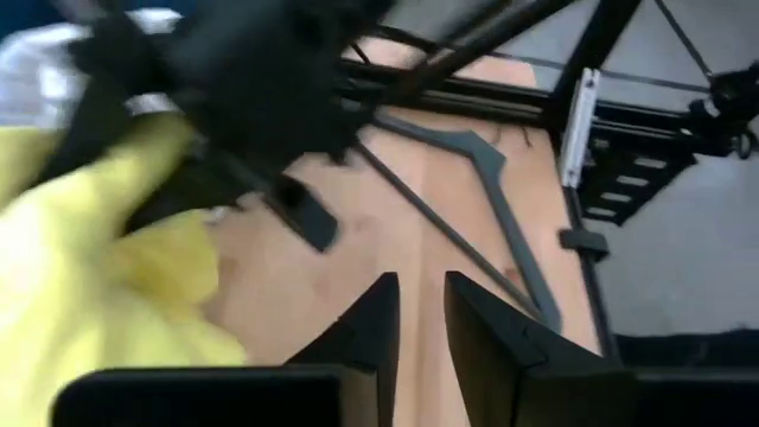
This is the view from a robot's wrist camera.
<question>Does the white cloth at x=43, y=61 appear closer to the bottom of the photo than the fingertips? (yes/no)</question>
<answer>no</answer>
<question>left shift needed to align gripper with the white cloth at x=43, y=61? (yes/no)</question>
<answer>yes</answer>
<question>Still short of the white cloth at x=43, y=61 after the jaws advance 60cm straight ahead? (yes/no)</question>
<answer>no</answer>
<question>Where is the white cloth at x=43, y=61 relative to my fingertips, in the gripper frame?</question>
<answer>29.7cm left, then 7.0cm up, then 24.9cm forward</answer>
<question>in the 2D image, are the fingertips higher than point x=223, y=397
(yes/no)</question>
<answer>yes</answer>
